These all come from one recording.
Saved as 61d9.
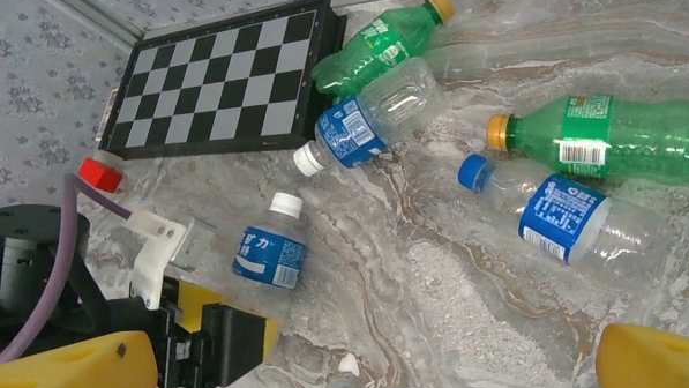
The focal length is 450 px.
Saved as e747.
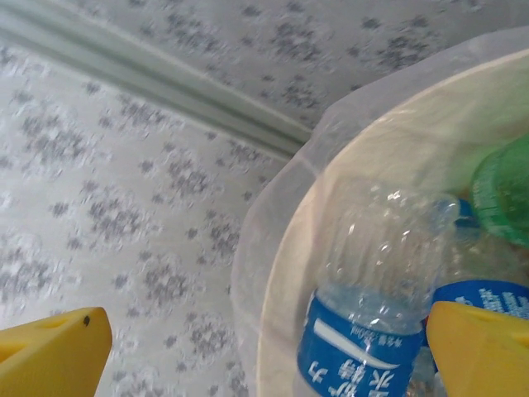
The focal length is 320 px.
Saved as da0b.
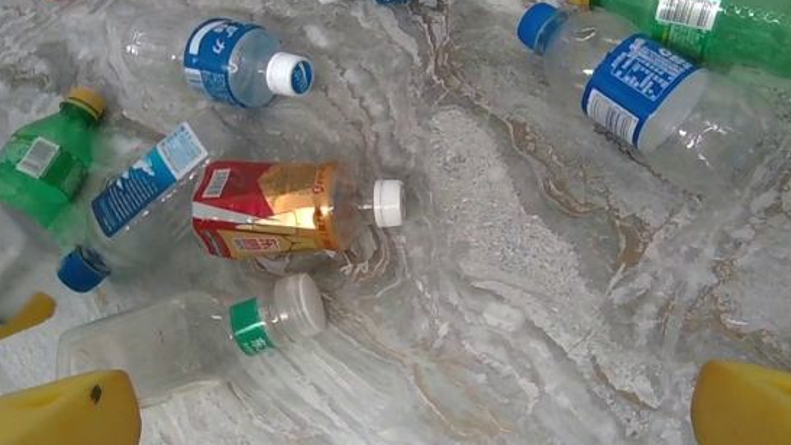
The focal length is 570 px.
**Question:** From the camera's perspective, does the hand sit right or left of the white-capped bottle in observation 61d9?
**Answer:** Right

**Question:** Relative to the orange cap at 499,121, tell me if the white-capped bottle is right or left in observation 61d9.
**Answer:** Left

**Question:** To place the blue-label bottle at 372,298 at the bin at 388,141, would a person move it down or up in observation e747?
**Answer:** Up

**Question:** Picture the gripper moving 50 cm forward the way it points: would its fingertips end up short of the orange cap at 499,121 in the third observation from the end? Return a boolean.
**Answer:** False

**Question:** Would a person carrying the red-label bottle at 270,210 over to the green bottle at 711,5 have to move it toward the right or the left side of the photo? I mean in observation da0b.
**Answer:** Right

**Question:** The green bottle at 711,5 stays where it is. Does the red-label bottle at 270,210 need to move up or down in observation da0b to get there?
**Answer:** Up

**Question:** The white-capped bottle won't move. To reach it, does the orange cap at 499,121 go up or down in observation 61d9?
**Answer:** Down

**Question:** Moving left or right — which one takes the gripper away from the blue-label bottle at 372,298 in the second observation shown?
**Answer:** Left

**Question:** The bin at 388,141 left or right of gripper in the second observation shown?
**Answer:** Right

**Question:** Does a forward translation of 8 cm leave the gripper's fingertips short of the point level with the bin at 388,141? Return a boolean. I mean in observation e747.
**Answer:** True

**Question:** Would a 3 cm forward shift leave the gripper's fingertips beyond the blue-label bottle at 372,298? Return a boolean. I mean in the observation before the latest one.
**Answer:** False

